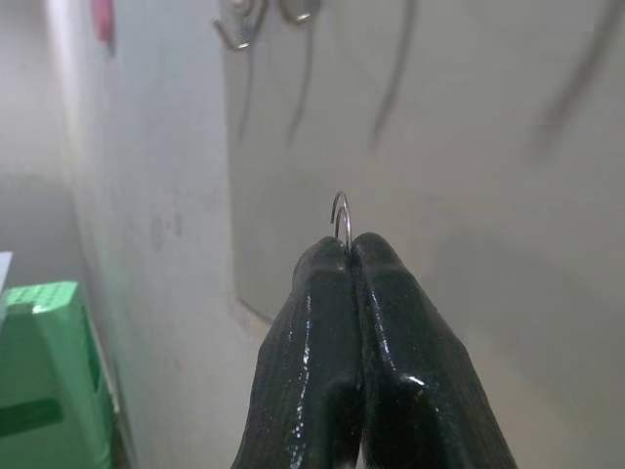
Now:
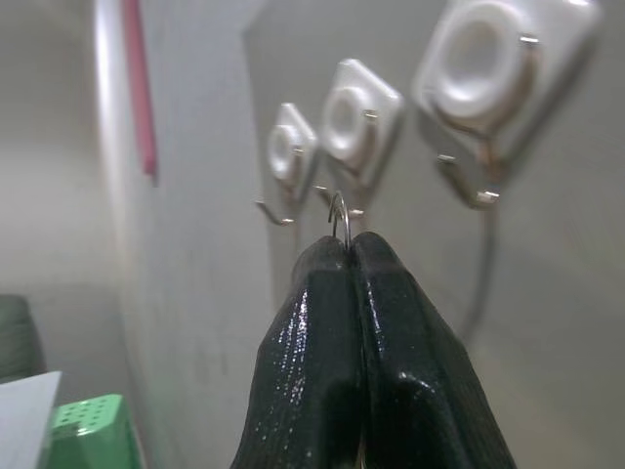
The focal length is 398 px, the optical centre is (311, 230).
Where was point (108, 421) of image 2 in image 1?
[64, 302]
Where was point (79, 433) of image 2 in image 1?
[34, 311]
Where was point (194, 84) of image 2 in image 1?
out of view
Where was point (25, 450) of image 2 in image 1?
out of view
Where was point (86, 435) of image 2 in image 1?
[41, 312]
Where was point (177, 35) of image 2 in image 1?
out of view
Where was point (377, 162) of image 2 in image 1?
out of view
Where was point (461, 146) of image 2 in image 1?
out of view
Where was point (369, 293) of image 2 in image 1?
on the gripper
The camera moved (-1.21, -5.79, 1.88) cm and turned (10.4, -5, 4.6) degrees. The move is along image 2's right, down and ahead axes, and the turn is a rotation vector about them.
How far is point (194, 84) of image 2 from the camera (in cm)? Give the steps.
Same point in image 1: out of view, so can't triangulate
Estimated depth: about 40.0 cm
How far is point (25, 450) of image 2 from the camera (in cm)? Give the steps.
Same point in image 1: out of view, so can't triangulate
Estimated depth: about 63.3 cm
